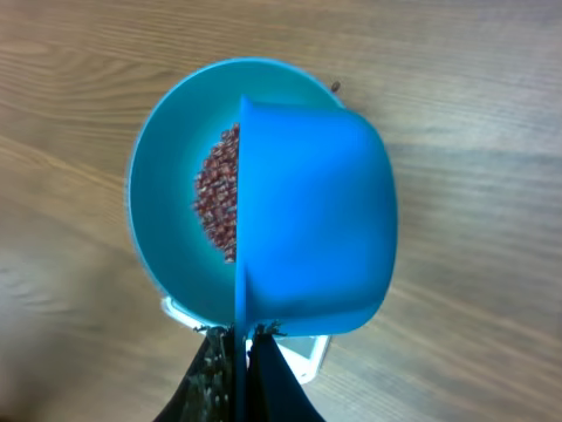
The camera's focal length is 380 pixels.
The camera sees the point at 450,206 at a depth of 11.2 in.
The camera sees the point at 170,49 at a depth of 14.3 in.
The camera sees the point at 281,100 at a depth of 10.0 in.
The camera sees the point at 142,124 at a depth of 14.8 in.
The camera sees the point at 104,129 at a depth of 15.5 in.
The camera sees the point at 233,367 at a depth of 2.8 in.
